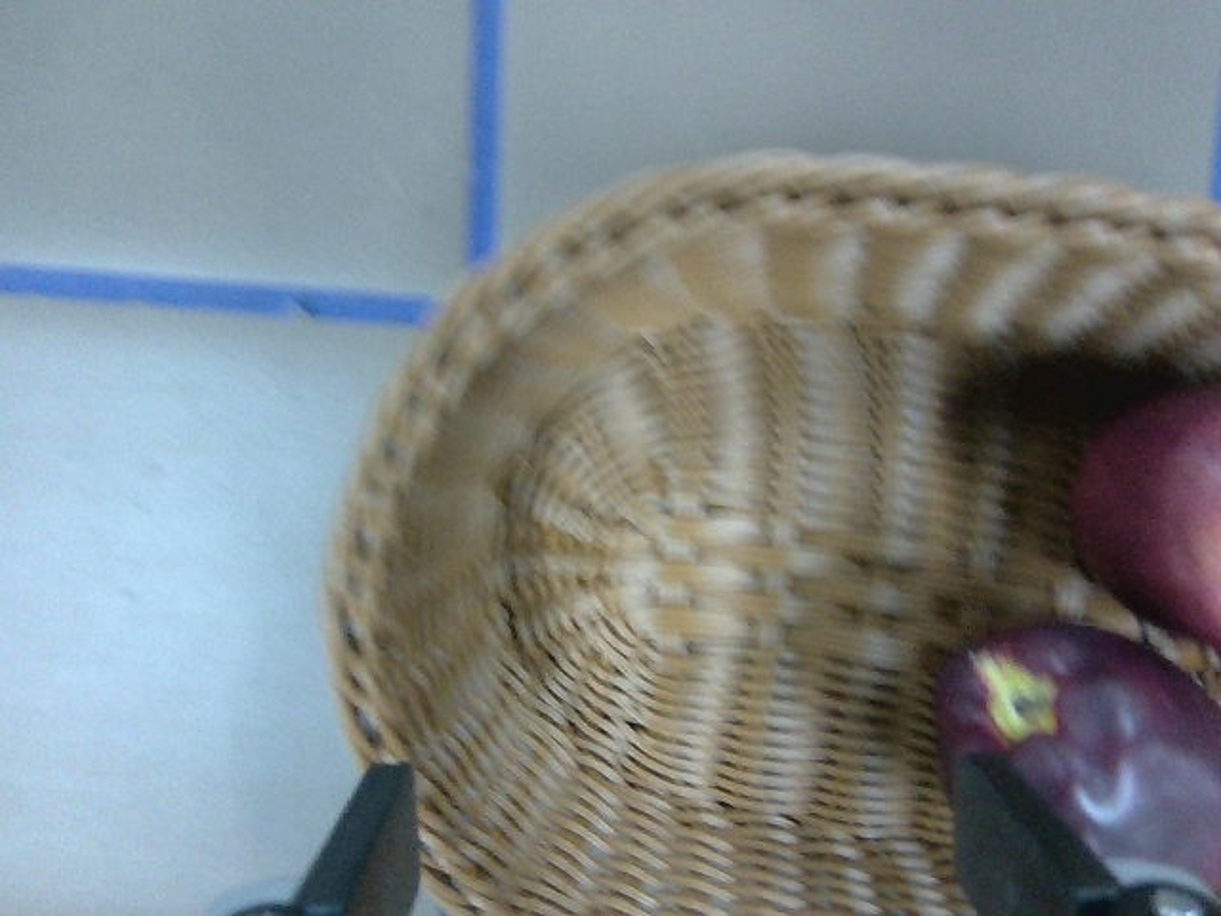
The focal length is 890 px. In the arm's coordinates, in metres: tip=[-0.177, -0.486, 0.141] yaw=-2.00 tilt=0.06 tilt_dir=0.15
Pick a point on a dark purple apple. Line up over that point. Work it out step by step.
Dark purple apple: at (1147, 491)
Spot straight below the gripper: (664, 607)
Gap right in the image ≈ 0.129 m
Gap up in the image ≈ 0.040 m
Image right, in the arm's axes = (cos(yaw), sin(yaw)) = (cos(-2.00), sin(-2.00)) = (-0.416, -0.909)
Image up, in the arm's axes = (-sin(yaw), cos(yaw)) = (0.909, -0.416)
Move = gap right × image right + gap up × image up = 0.129 × (-0.416, -0.909) + 0.040 × (0.909, -0.416) = (-0.017, -0.134) m
Target = tip + move = (-0.177, -0.486) + (-0.017, -0.134) = (-0.194, -0.620) m
Length of the move = √((-0.017)² + (-0.134)²) = 0.135 m
Already lined up (within 0.02 m)? 0.135 ≥ 0.02, so no
